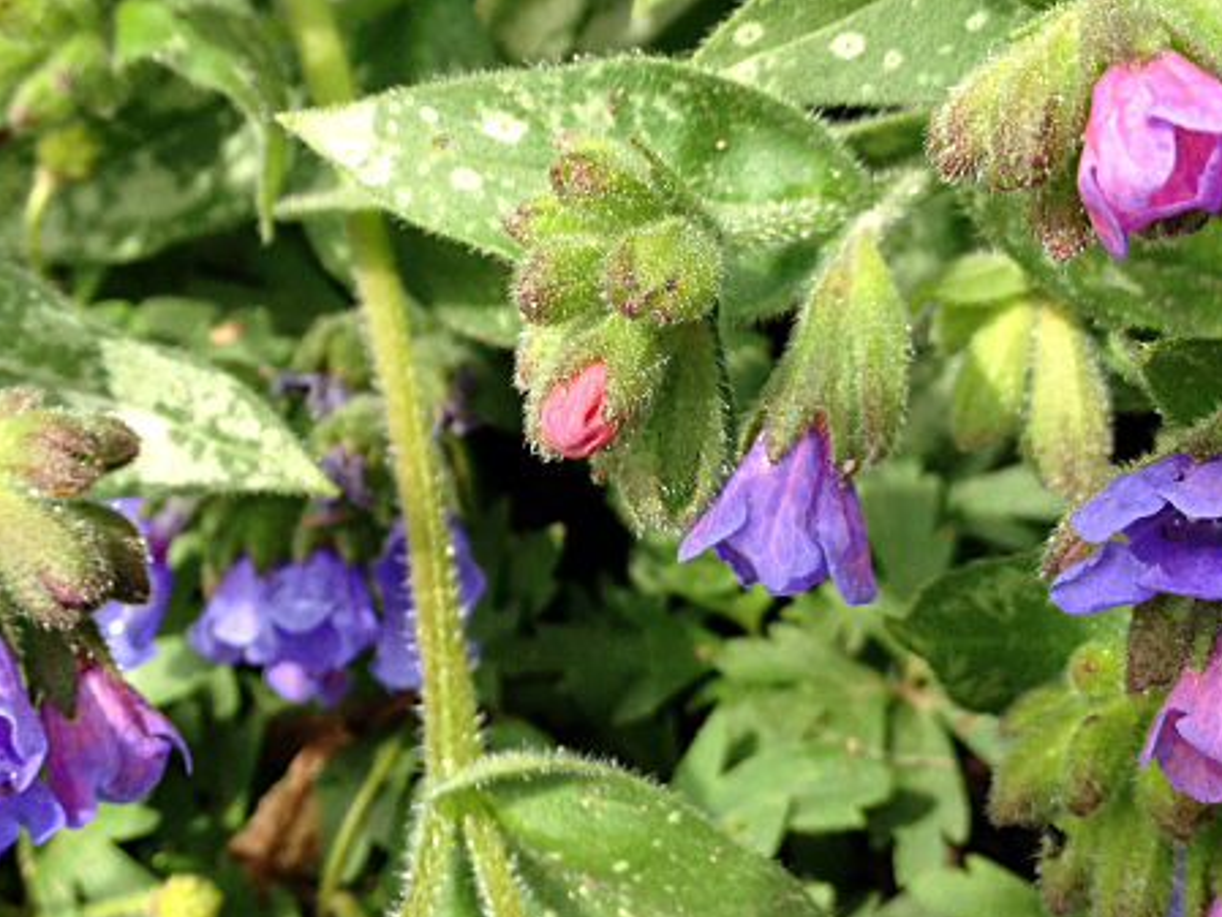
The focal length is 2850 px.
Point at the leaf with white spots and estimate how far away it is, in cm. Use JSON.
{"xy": [619, 102], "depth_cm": 19.8}
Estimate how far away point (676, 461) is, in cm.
18.6
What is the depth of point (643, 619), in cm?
23.4
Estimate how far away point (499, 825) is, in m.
0.214
